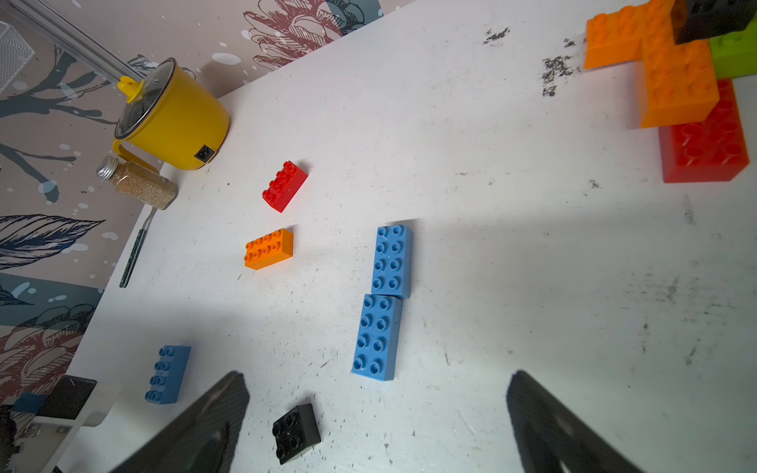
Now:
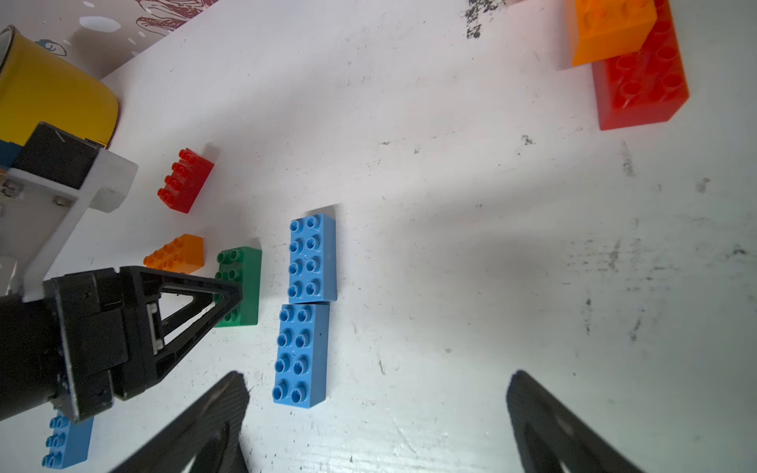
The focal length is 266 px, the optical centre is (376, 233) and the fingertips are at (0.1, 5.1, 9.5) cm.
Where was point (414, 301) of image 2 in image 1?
[481, 306]
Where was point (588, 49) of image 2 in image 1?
[656, 116]
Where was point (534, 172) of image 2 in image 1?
[599, 211]
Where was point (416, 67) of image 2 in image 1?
[495, 115]
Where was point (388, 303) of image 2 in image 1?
[456, 306]
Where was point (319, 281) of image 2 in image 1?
[400, 279]
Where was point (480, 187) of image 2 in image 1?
[548, 218]
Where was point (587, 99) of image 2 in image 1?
[652, 156]
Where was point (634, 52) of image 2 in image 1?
[699, 122]
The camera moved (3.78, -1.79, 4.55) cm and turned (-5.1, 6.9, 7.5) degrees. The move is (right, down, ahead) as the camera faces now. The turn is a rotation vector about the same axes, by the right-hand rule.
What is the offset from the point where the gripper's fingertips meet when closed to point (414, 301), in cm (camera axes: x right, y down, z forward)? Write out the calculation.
Match in image 1: (481, 306)
Lens distortion: small
Corrected for the turn = (481, 306) rotated by (5.1, -6.9, -7.5) degrees = (451, 267)
Parallax in x = 451 − 414 = 37 px
Pixels from centre = 451 − 376 = 75 px
Depth = (focal length × move right − pixels from centre × move ahead) / parallax = (266 × 3.78 − 75 × 4.55) / 37 = (1005.48 − 341.25) / 37 = 664.23 / 37 = 18.0 cm
Right of the camera ≈ 2.6 cm
Down from the camera ≈ 4.3 cm
From the fingertips = (right, down, depth) − fingertips = (2.6, 4.3, 18.0) − (0.1, 5.1, 9.5) = (2.5, -0.8, 8.5) cm
Between the fingers? no
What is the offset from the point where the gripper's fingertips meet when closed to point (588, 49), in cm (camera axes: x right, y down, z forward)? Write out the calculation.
Match in image 1: (656, 116)
Lens distortion: small, but non-square pixels can throw off triangulation
Estimated depth ≈ 15.0 cm
Right of the camera ≈ 12.0 cm
Down from the camera ≈ -9.7 cm
From the fingertips = (right, down, depth) − fingertips = (12.0, -9.7, 15.0) − (0.1, 5.1, 9.5) = (11.9, -14.8, 5.5) cm
Between the fingers? no
